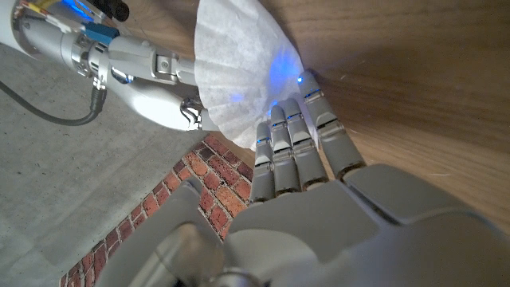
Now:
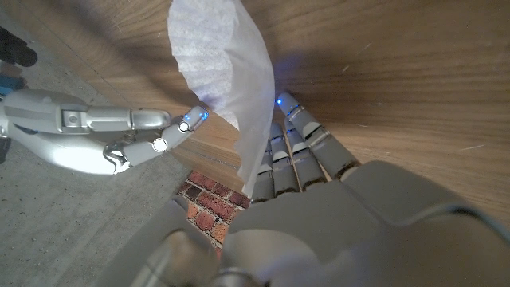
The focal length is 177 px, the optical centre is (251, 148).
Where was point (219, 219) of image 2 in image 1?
[224, 183]
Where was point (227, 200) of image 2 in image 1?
[235, 168]
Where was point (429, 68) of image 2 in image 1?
[412, 92]
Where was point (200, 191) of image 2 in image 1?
[212, 154]
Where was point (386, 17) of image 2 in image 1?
[381, 38]
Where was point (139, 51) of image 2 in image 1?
[175, 13]
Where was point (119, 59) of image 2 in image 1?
[158, 15]
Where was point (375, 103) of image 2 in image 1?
[367, 112]
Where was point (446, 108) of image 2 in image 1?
[424, 132]
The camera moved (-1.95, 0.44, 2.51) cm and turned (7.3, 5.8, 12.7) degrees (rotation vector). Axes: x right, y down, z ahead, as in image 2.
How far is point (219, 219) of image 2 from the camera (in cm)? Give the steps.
Match in image 1: (224, 183)
Lens distortion: small, but non-square pixels can throw off triangulation
Depth by eye ≈ 70.9 cm
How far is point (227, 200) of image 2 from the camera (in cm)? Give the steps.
Match in image 1: (235, 168)
Lens distortion: small
Without the rotation = (235, 168) rotated by (-7.3, -5.8, -12.7) degrees = (224, 197)
Disparity in x = 224 - 227 = -3 px, too small to triangulate
Depth by eye ≈ 74.6 cm
